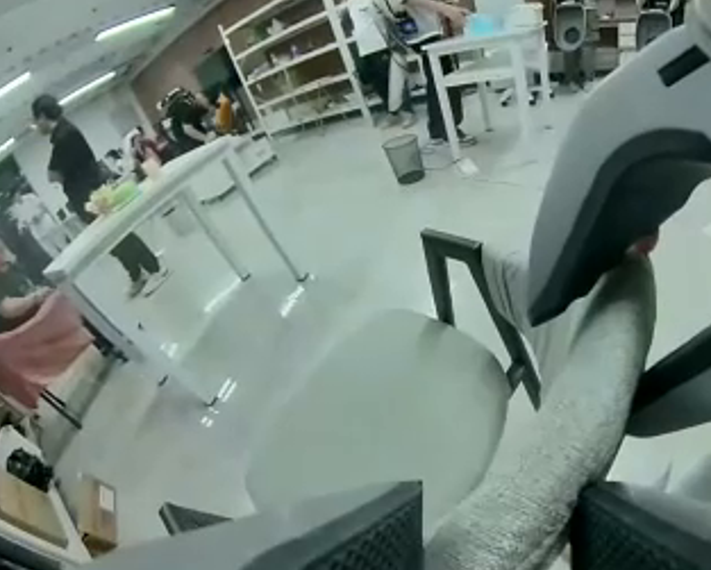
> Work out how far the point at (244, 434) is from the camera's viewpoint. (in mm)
1281
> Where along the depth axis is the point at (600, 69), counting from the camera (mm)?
2771
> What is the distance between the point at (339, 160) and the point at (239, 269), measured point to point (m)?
1.702
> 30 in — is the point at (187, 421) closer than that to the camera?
No.
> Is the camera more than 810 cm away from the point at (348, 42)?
No.
